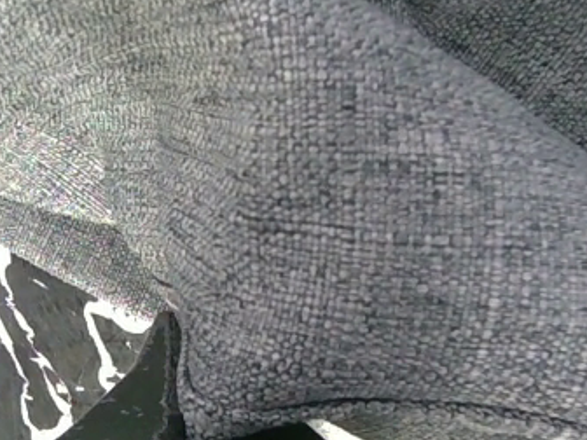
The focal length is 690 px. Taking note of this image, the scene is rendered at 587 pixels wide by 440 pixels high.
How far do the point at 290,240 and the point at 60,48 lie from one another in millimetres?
50

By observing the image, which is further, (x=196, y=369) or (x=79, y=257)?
(x=79, y=257)

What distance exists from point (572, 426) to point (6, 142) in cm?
10.4

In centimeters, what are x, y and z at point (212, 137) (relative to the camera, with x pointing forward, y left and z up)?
(9.6, 1.2, 1.2)

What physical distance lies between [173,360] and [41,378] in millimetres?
102

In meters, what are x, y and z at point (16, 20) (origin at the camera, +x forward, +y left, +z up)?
(0.101, 0.042, 0.031)

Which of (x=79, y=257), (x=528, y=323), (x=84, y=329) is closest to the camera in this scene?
(x=528, y=323)

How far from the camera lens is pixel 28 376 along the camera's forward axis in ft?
0.649

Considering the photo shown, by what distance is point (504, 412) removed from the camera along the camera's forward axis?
89 millimetres

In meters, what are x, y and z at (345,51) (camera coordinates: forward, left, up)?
(0.091, -0.006, 0.022)

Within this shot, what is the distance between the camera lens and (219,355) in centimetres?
9.2

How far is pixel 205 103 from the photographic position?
3.79 inches

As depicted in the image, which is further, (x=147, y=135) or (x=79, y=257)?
(x=79, y=257)

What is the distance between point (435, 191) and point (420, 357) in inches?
0.83

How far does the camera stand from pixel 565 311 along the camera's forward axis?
0.294 ft

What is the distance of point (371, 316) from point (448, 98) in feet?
0.098

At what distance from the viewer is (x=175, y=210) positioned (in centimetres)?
10.4

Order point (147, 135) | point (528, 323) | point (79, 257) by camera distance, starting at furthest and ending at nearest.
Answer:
point (79, 257) → point (147, 135) → point (528, 323)

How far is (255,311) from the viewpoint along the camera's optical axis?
0.090 meters

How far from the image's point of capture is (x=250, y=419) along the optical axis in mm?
86

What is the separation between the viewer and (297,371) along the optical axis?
0.089m

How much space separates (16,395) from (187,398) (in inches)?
5.38

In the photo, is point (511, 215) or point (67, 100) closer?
point (511, 215)
